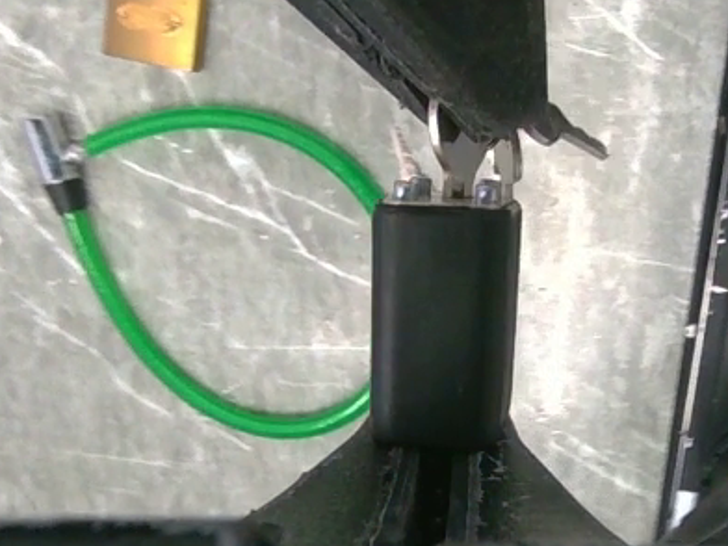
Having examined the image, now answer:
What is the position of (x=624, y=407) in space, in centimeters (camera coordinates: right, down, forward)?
(14.4, 7.5, 42.6)

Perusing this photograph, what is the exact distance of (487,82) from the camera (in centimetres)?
10.3

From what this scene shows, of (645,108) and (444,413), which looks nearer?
(444,413)

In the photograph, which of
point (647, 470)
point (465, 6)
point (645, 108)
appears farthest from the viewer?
point (647, 470)

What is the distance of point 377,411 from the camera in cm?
10.2

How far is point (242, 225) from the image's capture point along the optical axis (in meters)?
0.487

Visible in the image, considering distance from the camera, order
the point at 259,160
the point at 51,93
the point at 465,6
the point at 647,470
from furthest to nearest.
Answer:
the point at 51,93
the point at 259,160
the point at 647,470
the point at 465,6

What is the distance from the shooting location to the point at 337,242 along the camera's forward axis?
46.8cm

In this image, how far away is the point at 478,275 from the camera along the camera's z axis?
0.096 m

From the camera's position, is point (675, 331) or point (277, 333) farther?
point (277, 333)

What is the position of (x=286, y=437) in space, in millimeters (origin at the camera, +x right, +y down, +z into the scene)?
(-44, 99, 494)

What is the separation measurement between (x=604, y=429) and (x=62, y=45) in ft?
1.272

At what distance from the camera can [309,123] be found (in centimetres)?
46.0

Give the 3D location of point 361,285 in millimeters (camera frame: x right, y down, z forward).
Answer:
(0, 7, 467)

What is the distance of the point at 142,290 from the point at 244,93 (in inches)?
5.52

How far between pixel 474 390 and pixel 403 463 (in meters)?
0.012

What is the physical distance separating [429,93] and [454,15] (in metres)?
0.013

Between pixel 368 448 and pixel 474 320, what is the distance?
2.2 centimetres

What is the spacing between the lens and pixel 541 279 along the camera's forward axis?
430 millimetres

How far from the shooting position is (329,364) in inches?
19.05

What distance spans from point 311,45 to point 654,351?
0.824 feet

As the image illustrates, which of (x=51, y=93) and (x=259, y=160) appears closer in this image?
(x=259, y=160)

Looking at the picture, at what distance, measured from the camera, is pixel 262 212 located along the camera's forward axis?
0.480 m
